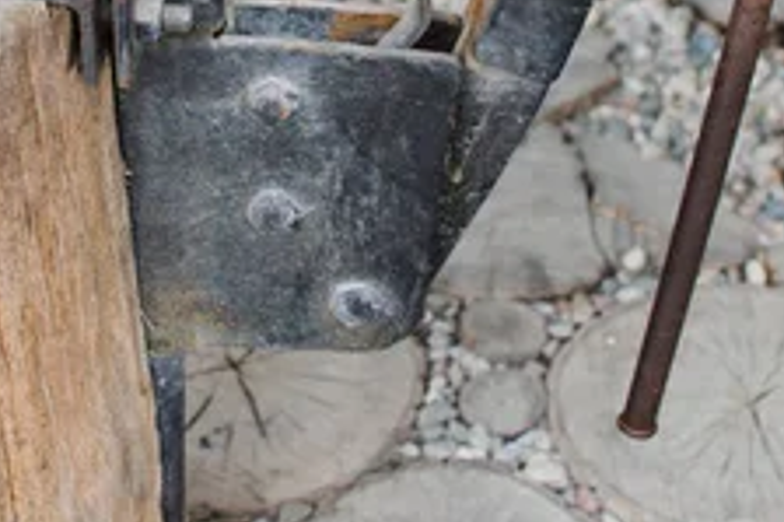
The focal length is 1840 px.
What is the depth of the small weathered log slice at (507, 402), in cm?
223.8
